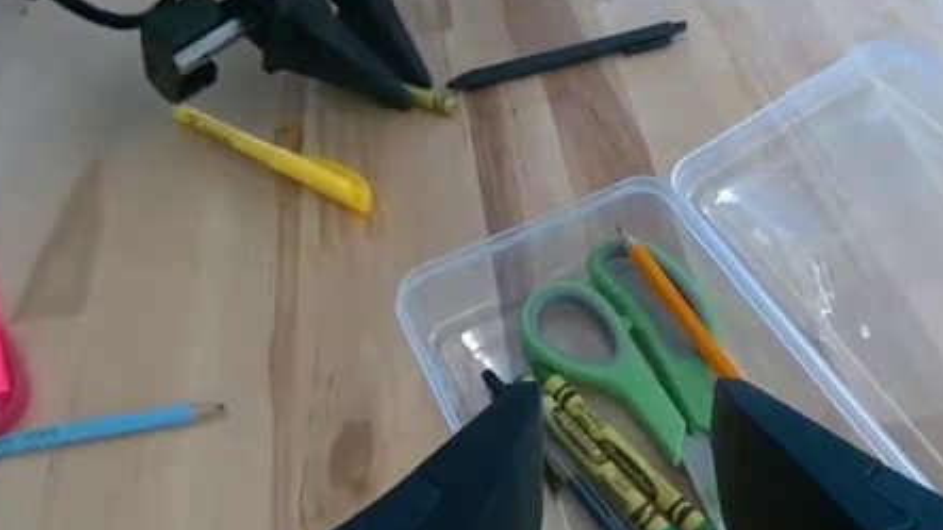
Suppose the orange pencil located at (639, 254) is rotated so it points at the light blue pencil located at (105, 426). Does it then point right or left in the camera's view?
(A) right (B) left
B
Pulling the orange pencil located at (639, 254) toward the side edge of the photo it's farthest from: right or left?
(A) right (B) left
B
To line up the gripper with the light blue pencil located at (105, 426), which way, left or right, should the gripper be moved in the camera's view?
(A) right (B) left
B
